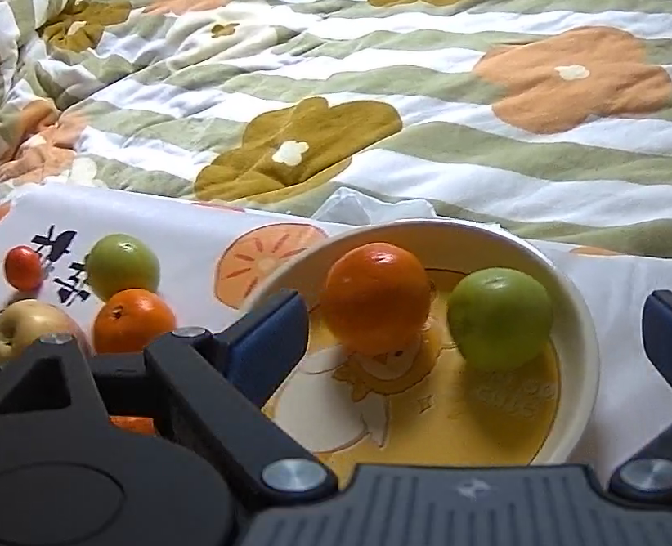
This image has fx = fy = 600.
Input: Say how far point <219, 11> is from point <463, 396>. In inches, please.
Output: 45.0 inches
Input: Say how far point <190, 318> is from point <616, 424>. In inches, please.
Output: 10.9 inches
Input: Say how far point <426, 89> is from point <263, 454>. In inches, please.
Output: 33.0 inches
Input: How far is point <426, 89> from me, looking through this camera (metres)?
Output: 0.845 metres
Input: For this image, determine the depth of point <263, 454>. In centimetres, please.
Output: 6.9 centimetres
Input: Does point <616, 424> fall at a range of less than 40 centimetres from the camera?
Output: yes
